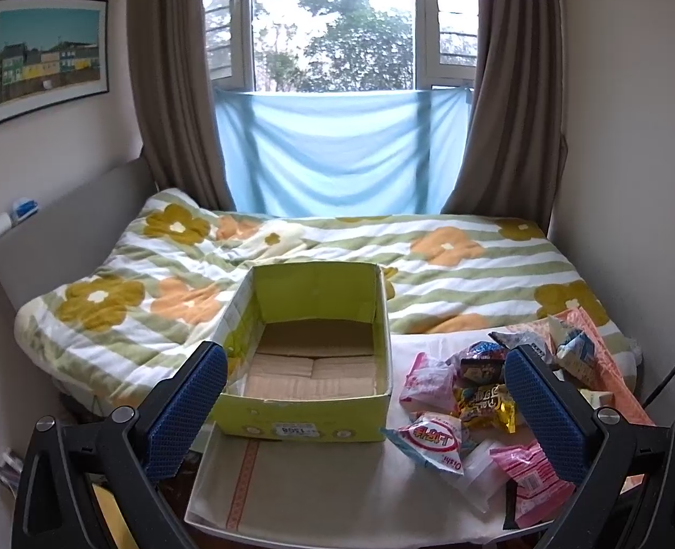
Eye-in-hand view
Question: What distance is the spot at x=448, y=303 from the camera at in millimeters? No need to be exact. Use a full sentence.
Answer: The camera sees the spot at x=448, y=303 at a depth of 984 millimetres.

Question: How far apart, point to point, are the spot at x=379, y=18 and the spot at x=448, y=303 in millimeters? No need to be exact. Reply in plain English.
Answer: Straight-line distance, the spot at x=379, y=18 to the spot at x=448, y=303: 1374 millimetres.

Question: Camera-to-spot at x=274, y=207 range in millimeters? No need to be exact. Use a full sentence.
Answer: The z-distance from the camera to the spot at x=274, y=207 is 1694 millimetres.

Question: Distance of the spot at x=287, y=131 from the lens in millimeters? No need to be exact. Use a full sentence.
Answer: The spot at x=287, y=131 appears at a camera distance of 1503 millimetres.

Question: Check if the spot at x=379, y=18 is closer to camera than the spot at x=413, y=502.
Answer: no

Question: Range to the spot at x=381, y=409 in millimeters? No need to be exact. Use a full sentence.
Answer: The image puts the spot at x=381, y=409 at a depth of 387 millimetres.

